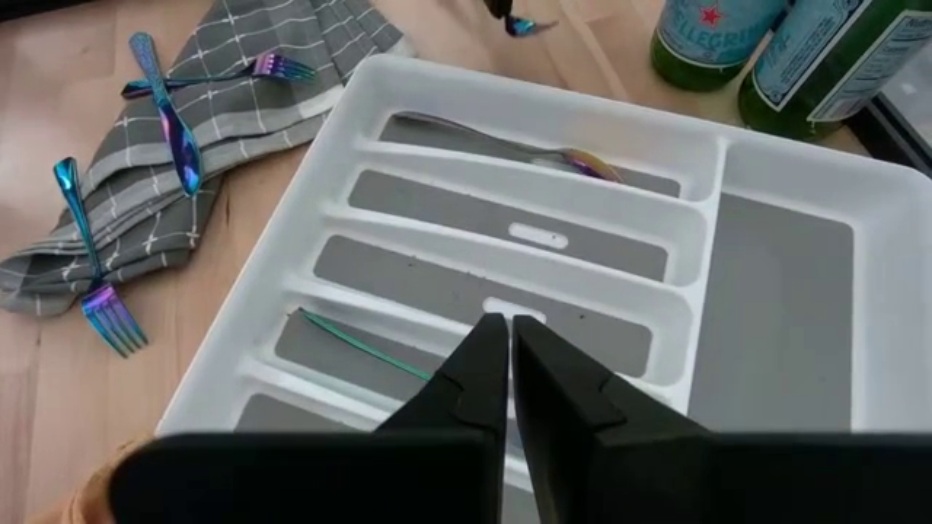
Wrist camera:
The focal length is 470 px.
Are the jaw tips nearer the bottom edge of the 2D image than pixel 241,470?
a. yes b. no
b.
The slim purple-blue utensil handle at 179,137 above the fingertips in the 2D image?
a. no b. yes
b.
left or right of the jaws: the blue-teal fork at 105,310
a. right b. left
b.
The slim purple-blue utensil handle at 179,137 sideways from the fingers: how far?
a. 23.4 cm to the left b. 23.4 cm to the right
a.
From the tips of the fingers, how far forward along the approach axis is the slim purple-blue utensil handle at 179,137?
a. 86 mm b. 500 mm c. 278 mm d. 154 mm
c.
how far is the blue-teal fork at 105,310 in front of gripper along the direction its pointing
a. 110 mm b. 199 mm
b.
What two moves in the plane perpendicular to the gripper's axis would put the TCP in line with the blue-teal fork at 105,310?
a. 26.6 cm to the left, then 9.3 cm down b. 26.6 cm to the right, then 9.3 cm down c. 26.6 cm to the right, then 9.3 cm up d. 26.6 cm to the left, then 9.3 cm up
a.
